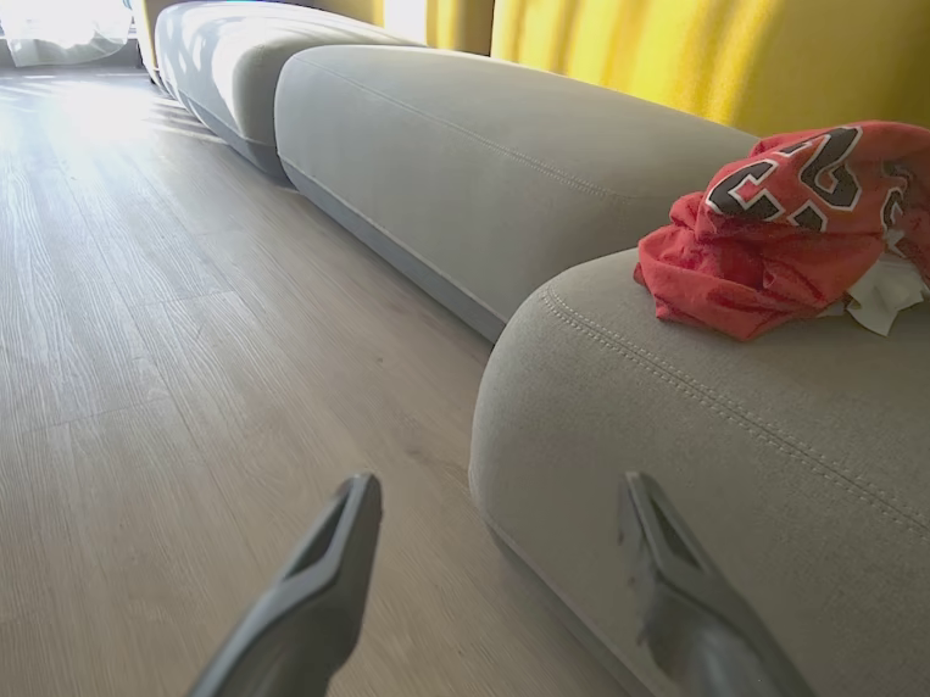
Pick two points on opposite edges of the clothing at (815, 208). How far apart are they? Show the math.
True size ≈ 11.3 cm
Edges: (810, 130), (822, 314)
Apparent size = sqrt((822 - 810)^2 + (314 - 130)^2) = 184 px
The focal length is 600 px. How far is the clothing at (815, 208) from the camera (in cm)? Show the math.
Distance = focal length * true size / apparent size = 600 * 11.3 / 184 = 36.8 cm
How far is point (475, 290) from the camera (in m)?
0.942
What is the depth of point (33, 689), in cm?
50.5
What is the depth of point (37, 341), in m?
0.920
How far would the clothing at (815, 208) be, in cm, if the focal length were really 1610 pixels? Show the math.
Distance = focal length * true size / apparent size = 1610 * 11.3 / 184 = 98.9 cm
